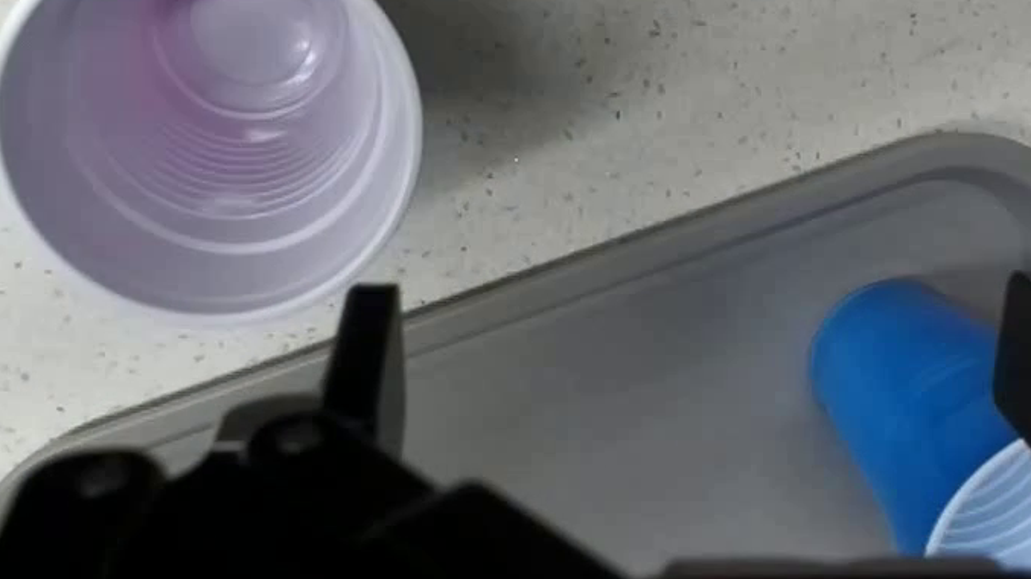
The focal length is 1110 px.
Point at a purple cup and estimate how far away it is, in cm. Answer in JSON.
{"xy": [201, 96], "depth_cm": 35.2}
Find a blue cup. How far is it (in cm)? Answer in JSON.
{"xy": [899, 355], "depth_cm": 36.3}
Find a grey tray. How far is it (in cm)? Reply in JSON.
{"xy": [608, 374], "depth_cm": 40.7}
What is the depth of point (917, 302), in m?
0.389
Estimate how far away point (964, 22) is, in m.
0.379
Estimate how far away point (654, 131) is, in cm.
37.9
